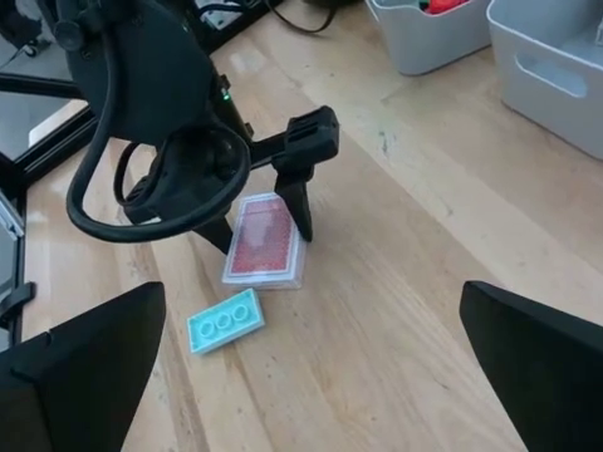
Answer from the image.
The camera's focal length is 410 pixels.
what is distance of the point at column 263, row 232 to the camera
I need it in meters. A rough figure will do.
0.36 meters.
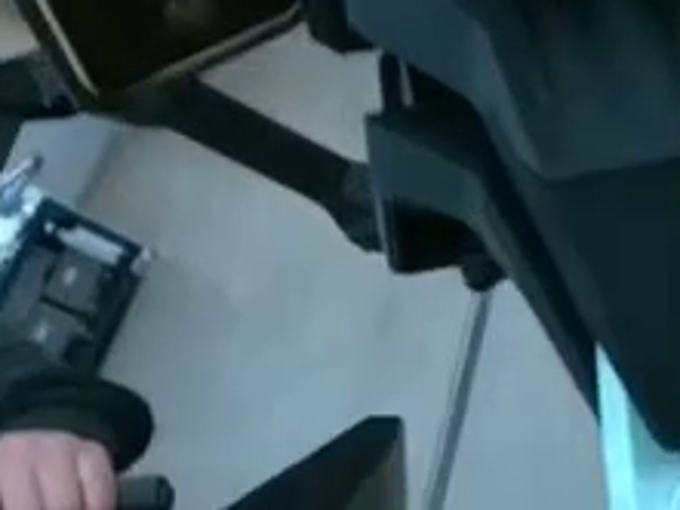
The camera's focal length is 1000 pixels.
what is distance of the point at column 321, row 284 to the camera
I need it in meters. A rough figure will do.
4.06 meters.
